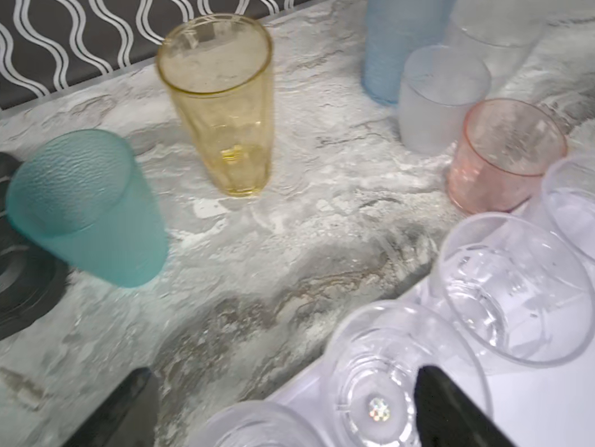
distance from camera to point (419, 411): 10.2cm
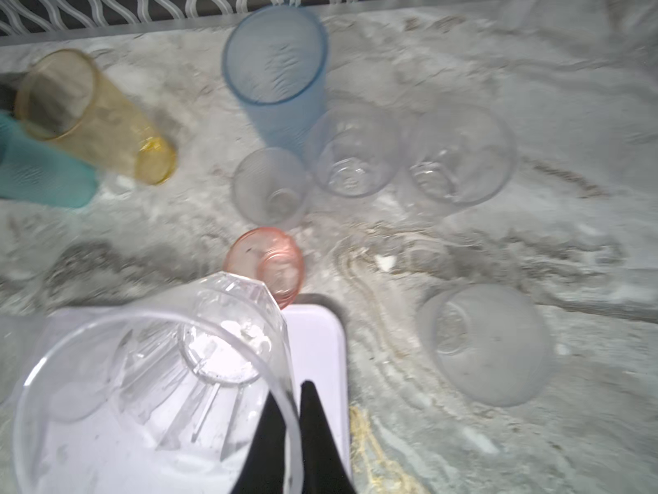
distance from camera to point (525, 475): 28.2cm
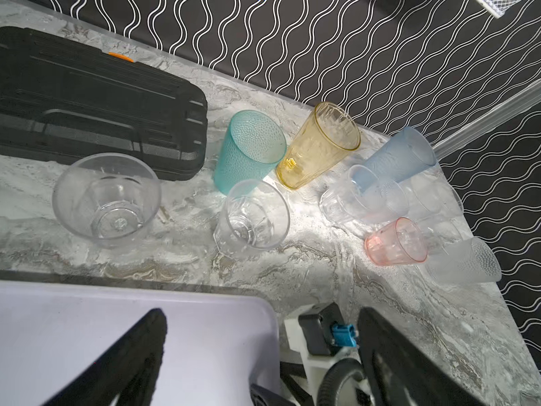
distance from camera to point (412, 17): 45.2cm
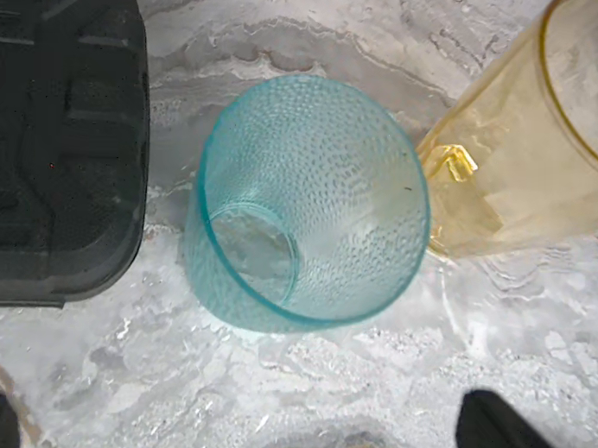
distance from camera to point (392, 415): 30.3cm
